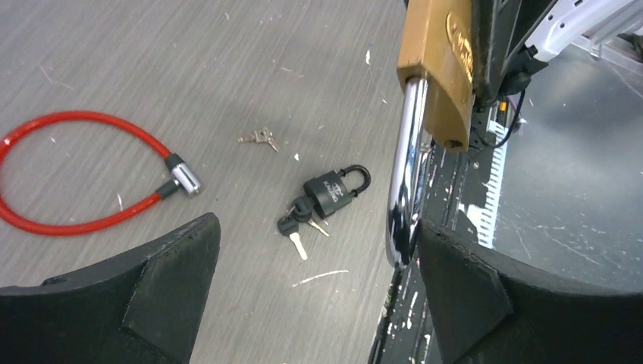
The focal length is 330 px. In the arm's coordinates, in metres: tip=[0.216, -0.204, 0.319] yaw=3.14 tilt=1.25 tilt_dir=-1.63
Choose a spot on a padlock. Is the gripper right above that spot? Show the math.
Padlock: pixel (324, 189)
Going straight down, the gripper lands at: (279, 281)
Gap right in the picture ≈ 0.055 m
Gap up in the picture ≈ 0.121 m
Picture right, in the arm's axes = (cos(yaw), sin(yaw)) = (cos(3.14), sin(3.14)) = (-1.000, 0.002)
Picture up, in the arm's axes = (-sin(yaw), cos(yaw)) = (-0.002, -1.000)
Move = gap right × picture right + gap up × picture up = 0.055 × (-1.000, 0.002) + 0.121 × (-0.002, -1.000) = (-0.055, -0.121) m
New position = tip + move = (0.216, -0.204) + (-0.055, -0.121) = (0.161, -0.325) m
Distance to move = √((-0.055)² + (-0.121)²) = 0.133 m
Lined up (within 0.02 m)? 0.133 ≥ 0.02, so no
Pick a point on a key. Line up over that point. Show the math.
Key: pixel (286, 224)
Going straight down, the gripper lands at: (279, 281)
Gap right in the picture ≈ 0.006 m
Gap up in the picture ≈ 0.075 m
Picture right, in the arm's axes = (cos(yaw), sin(yaw)) = (cos(3.14), sin(3.14)) = (-1.000, 0.002)
Picture up, in the arm's axes = (-sin(yaw), cos(yaw)) = (-0.002, -1.000)
Move = gap right × picture right + gap up × picture up = 0.006 × (-1.000, 0.002) + 0.075 × (-0.002, -1.000) = (-0.006, -0.075) m
New position = tip + move = (0.216, -0.204) + (-0.006, -0.075) = (0.210, -0.279) m
Distance to move = √((-0.006)² + (-0.075)²) = 0.075 m
Lined up before the move (within 0.02 m)? 0.075 ≥ 0.02, so no
